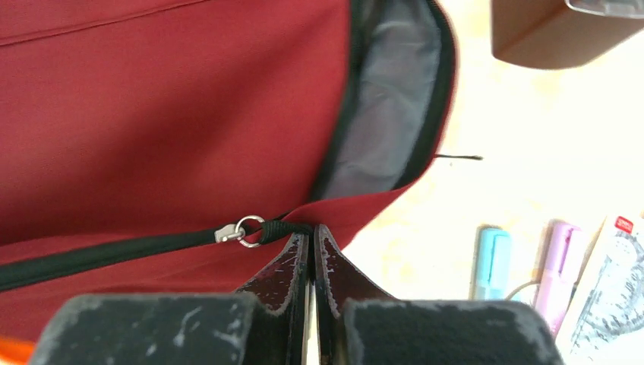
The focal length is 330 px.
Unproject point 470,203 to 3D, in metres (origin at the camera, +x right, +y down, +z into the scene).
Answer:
(0.121, 0.015, 0.268)

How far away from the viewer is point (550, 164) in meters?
0.279

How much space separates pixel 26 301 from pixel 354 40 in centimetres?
25.7

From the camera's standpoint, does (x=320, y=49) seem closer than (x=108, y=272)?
No

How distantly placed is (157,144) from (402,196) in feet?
0.588

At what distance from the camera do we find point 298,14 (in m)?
0.222

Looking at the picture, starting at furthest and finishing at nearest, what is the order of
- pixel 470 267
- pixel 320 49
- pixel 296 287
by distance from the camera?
pixel 470 267, pixel 320 49, pixel 296 287

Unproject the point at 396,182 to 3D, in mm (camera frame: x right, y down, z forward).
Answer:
(50, -2, 222)

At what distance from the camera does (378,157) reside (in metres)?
0.226

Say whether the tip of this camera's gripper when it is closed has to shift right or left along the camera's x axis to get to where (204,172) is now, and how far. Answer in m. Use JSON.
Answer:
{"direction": "left", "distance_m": 0.073}

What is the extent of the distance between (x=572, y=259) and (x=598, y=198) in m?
0.070

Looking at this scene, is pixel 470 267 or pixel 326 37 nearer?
pixel 326 37

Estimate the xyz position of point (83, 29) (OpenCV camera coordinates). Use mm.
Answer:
(-146, -95, 198)

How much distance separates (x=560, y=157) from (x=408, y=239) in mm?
155

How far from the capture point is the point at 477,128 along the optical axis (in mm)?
271

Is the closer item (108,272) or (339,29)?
(108,272)

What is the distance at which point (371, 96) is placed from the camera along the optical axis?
23.2cm

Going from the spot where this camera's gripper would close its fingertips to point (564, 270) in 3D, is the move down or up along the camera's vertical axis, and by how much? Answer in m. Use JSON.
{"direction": "down", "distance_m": 0.047}

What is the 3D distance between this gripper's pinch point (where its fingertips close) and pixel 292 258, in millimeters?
49

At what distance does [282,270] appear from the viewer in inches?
3.60

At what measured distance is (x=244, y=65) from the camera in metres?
0.214

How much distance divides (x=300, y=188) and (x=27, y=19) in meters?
0.192

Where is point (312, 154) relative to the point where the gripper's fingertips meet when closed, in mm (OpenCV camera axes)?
(-3, -41, 81)

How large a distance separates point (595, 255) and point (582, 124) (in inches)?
4.45

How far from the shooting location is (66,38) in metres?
0.196

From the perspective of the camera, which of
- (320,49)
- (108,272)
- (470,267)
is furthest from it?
(470,267)

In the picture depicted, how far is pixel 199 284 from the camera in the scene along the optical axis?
192 mm
